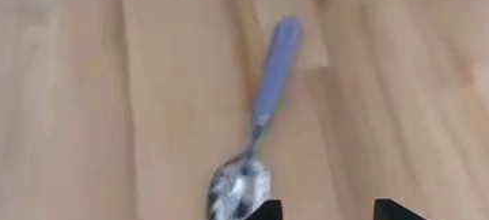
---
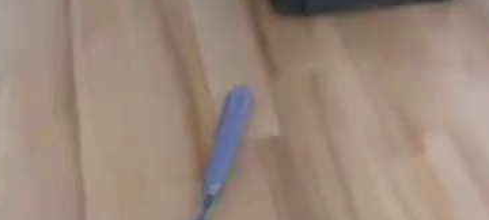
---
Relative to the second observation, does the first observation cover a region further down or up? down
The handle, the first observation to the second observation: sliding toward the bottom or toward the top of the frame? toward the bottom
